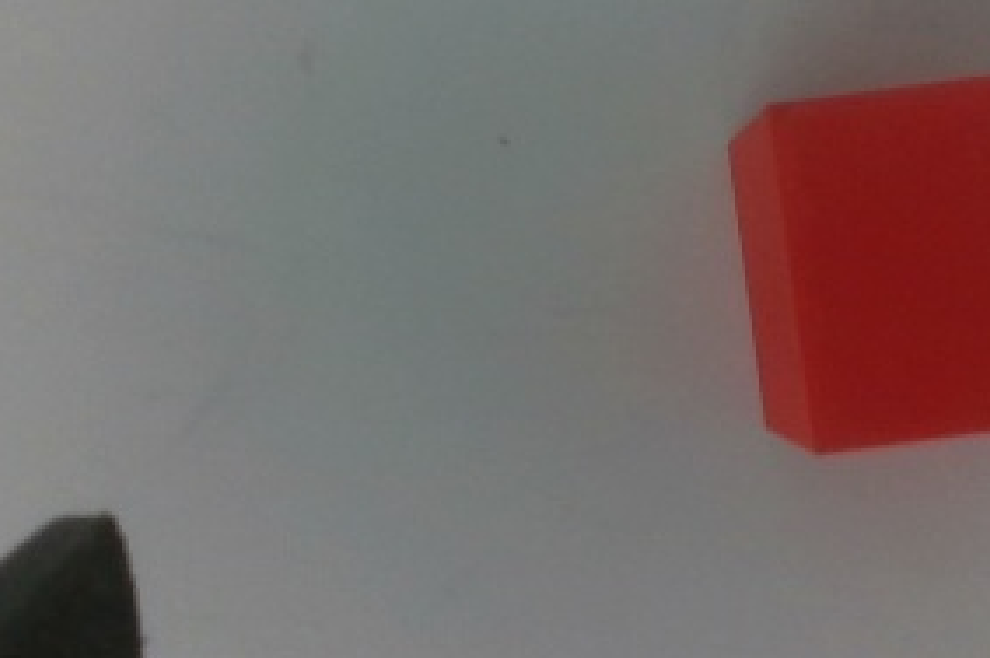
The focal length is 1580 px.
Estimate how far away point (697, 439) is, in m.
0.27
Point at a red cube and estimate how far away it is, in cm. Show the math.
Pixel: (935, 197)
Endpoints: (921, 84), (967, 432)
Apparent size = √((967 − 921)² + (432 − 84)²) = 351 px
True size ≈ 4.9 cm
Depth = focal length × true size / apparent size = 1580 × 4.9 / 351 = 22.1 cm
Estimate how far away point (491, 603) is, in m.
0.27
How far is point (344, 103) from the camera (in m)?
0.28
